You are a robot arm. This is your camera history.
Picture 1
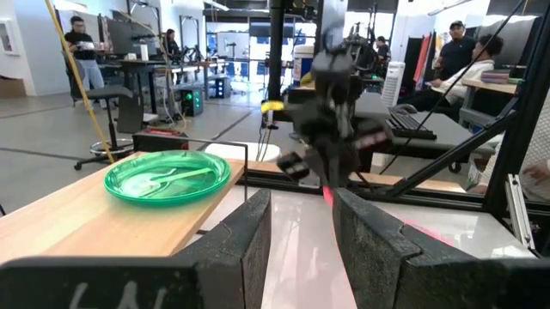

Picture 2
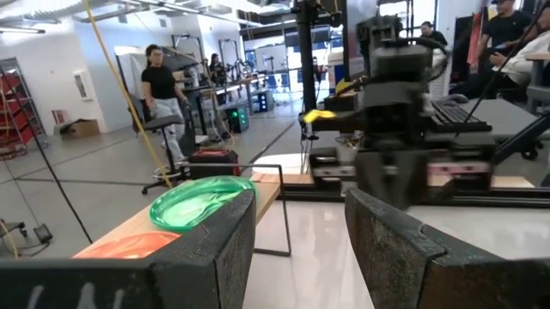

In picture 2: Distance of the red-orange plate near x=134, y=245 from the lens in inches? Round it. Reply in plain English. The distance between the lens and the red-orange plate near x=134, y=245 is 13 inches.
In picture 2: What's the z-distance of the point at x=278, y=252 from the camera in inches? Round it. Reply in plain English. The depth at the point at x=278, y=252 is 21 inches.
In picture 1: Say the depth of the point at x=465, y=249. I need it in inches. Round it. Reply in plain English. Looking through the camera, the point at x=465, y=249 is about 20 inches away.
